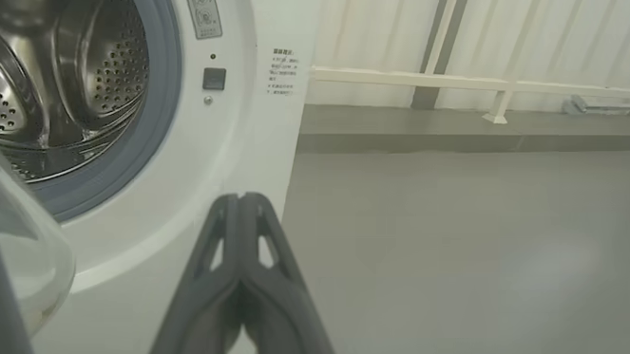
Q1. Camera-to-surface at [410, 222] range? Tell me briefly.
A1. 1.21 m.

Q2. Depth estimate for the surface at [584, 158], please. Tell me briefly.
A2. Depth: 1.89 m.

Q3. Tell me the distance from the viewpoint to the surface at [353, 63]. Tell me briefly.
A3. About 1.59 m from the camera.

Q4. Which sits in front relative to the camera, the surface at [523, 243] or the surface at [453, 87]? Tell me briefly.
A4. The surface at [523, 243] is closest.

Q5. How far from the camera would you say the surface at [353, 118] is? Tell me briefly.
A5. Maybe 1.64 m.

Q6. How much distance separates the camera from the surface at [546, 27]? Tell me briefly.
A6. Around 1.74 m.

